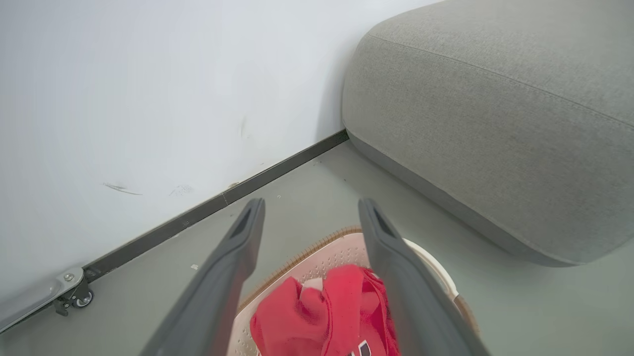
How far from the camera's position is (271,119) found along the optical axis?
54.8cm

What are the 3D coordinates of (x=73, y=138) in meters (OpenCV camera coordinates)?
(-0.381, -0.077, 0.352)

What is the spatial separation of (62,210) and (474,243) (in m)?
0.794

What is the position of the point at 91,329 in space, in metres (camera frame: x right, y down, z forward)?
(-0.435, 0.273, 0.429)

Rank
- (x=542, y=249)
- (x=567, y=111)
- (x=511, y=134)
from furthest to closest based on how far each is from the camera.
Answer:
1. (x=542, y=249)
2. (x=511, y=134)
3. (x=567, y=111)

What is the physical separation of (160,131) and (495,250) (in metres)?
0.697

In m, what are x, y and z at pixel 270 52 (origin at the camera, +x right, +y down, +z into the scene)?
(-0.092, -0.265, 0.458)

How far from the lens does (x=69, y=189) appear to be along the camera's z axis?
0.384 meters

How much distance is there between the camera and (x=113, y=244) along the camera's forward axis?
48.3cm

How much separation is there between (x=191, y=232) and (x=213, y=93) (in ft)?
1.075

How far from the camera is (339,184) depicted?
64.5 cm

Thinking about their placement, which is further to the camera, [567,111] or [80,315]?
[80,315]

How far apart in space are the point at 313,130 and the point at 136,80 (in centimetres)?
39.2

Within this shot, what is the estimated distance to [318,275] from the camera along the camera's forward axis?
0.390 m

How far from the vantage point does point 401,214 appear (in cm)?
56.6

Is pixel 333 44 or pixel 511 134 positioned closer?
pixel 511 134

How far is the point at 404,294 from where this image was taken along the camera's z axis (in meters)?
0.065

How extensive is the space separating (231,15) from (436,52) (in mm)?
343

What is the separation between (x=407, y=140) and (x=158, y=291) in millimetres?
589

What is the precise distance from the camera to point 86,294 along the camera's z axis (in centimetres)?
45.2

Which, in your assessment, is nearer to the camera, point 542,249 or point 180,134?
point 542,249

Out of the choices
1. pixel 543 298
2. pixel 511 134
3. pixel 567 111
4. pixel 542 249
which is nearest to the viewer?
pixel 567 111

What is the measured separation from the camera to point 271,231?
1.814 feet
